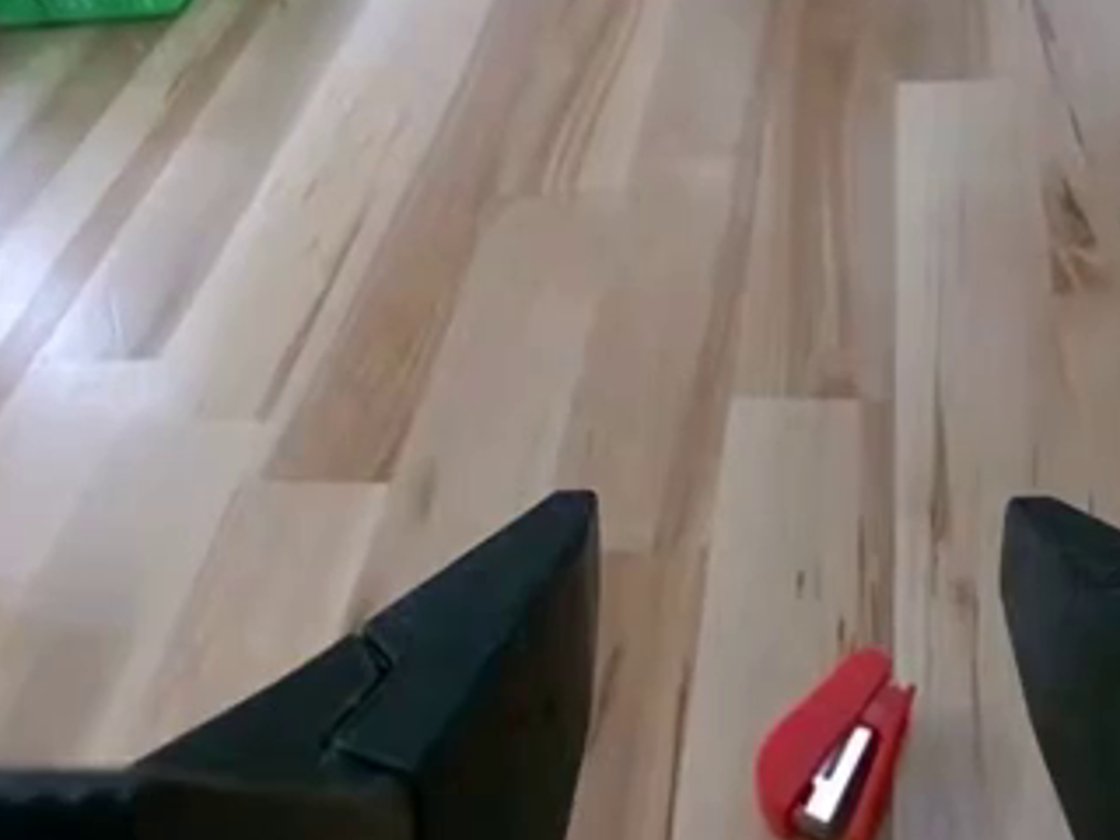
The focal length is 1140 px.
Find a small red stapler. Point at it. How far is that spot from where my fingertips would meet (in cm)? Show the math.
Where the fingertips would meet: pixel (809, 571), depth ≈ 11.0 cm
Small red stapler: pixel (831, 743), depth ≈ 22.5 cm
Forward = object depth − fingertip depth = 22.5 − 11.0 = 11.5 cm
Right of the fingertips ≈ 1.5 cm
Down from the fingertips ≈ 5.4 cm
Straight-line distance = √(forward² + right² + down²) = √(11.5² + 1.5² + 5.4²) = 12.8 cm
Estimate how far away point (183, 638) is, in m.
0.278
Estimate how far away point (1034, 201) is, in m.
0.349
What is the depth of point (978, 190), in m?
0.355
